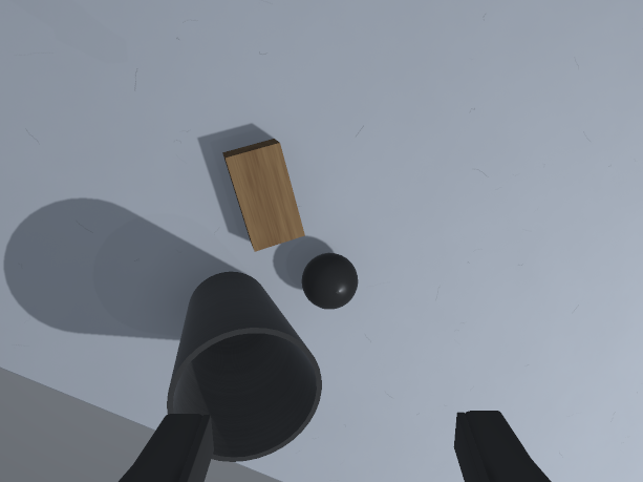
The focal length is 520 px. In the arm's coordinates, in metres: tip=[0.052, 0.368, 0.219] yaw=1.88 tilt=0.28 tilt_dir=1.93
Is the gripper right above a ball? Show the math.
Ball: at (329, 280)
Going straight down, the gripper lands at: (235, 200)
Error right in the image ≈ 0.055 m
Error up in the image ≈ -0.050 m
Image right, in the arm's axes = (cos(yaw), sin(yaw)) = (cos(1.88), sin(1.88)) = (-0.304, 0.953)
Image up, in the arm's axes = (-sin(yaw), cos(yaw)) = (-0.953, -0.304)
Move = error right · image right + error up · image up = 0.055 · (-0.304, 0.953) + (-0.050) · (-0.953, -0.304) = (0.031, 0.068) m
New position = tip + move = (0.052, 0.368) + (0.031, 0.068) = (0.083, 0.436) m
Length of the move = √(0.031² + 0.068²) = 0.075 m
Lined up (within 0.02 m)? 0.075 ≥ 0.02, so no
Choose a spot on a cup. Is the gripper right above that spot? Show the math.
Cup: at (243, 370)
Going straight down, the gripper lands at: (235, 200)
Error right in the image ≈ -0.005 m
Error up in the image ≈ -0.108 m
Image right, in the arm's axes = (cos(yaw), sin(yaw)) = (cos(1.88), sin(1.88)) = (-0.304, 0.953)
Image up, in the arm's axes = (-sin(yaw), cos(yaw)) = (-0.953, -0.304)
Move = error right · image right + error up · image up = -0.005 · (-0.304, 0.953) + (-0.108) · (-0.953, -0.304) = (0.104, 0.028) m
New position = tip + move = (0.052, 0.368) + (0.104, 0.028) = (0.156, 0.396) m
Length of the move = √(0.104² + 0.028²) = 0.108 m
Lined up (within 0.02 m)? 0.108 ≥ 0.02, so no
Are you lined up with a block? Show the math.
Block: at (264, 193)
Going straight down, the gripper lands at: (235, 200)
Error right in the image ≈ 0.016 m
Error up in the image ≈ 0.008 m
Image right, in the arm's axes = (cos(yaw), sin(yaw)) = (cos(1.88), sin(1.88)) = (-0.304, 0.953)
Image up, in the arm's axes = (-sin(yaw), cos(yaw)) = (-0.953, -0.304)
Move = error right · image right + error up · image up = 0.016 · (-0.304, 0.953) + 0.008 · (-0.953, -0.304) = (-0.012, 0.013) m
New position = tip + move = (0.052, 0.368) + (-0.012, 0.013) = (0.040, 0.381) m
Length of the move = √((-0.012)² + 0.013²) = 0.018 m
Lined up (within 0.02 m)? 0.018 < 0.02, so yes
